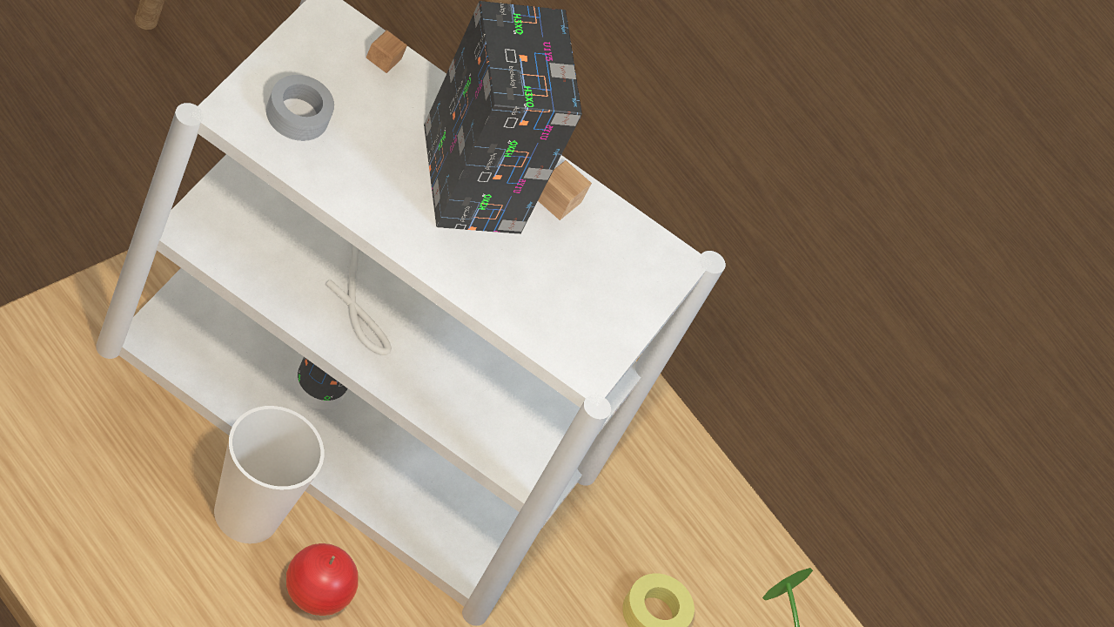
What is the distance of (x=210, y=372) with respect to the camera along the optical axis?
2.641m

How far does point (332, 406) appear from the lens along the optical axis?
2656 mm

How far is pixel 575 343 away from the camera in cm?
236.9

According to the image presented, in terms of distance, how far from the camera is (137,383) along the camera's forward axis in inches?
103.48

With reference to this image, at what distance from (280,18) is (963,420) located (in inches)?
38.37

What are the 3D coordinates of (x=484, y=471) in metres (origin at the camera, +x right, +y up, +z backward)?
(-0.058, -0.127, -2.474)

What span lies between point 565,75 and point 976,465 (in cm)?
157.1

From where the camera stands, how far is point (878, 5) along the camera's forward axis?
13.573 feet

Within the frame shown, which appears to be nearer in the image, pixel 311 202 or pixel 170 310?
pixel 311 202

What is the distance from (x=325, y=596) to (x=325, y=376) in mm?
202

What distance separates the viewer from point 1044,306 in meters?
3.927

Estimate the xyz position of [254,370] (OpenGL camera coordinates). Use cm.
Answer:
(-26.1, -4.9, -265.6)

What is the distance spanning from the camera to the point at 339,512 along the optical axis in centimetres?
261.3

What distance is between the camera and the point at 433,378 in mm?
2509

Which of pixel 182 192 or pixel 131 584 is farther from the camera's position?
pixel 182 192

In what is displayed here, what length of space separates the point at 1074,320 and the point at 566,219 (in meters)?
1.632

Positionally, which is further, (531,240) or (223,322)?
(223,322)
